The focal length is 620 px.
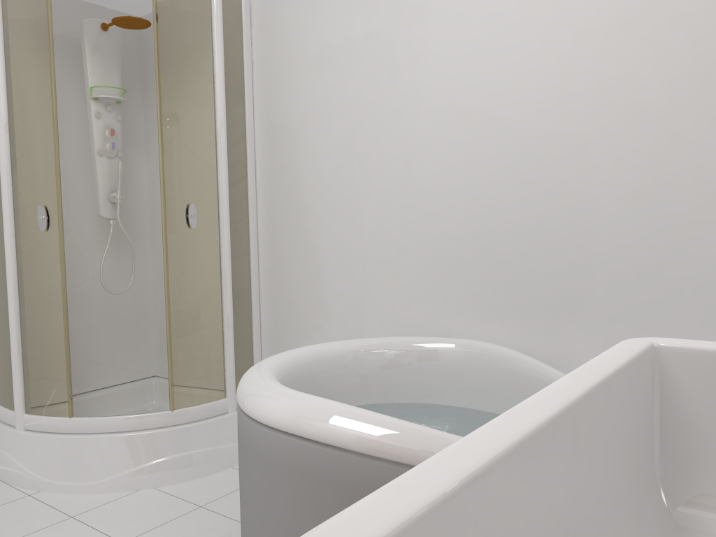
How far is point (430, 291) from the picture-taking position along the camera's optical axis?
240cm

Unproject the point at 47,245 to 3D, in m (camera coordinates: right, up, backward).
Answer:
(-1.25, 0.09, -2.50)

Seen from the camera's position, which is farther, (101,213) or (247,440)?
(101,213)

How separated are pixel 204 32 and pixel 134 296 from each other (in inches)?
58.9

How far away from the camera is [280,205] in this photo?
2.85 m

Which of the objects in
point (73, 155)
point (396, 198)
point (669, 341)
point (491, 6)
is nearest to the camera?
point (669, 341)

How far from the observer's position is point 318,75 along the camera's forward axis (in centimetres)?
267

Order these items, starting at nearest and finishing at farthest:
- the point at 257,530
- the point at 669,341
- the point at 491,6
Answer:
the point at 669,341 → the point at 257,530 → the point at 491,6

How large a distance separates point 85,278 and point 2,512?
3.89 ft

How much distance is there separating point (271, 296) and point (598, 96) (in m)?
1.66

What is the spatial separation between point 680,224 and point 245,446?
142cm

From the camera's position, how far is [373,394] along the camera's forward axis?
2.20m

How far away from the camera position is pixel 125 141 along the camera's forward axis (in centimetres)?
333

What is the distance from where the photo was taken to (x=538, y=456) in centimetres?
42

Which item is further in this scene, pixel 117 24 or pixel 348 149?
pixel 117 24

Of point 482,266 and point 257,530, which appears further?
point 482,266

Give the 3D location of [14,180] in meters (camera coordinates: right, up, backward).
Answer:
(-1.40, 0.36, -2.53)

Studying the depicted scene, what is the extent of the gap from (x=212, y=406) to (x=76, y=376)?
0.90 metres

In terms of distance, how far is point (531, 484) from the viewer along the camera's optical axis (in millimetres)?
416

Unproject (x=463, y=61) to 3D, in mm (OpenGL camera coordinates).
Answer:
(385, 753, -2252)

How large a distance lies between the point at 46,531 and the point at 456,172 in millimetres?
1965

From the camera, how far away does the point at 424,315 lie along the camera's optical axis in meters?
2.43

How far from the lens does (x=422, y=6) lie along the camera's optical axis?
234 cm
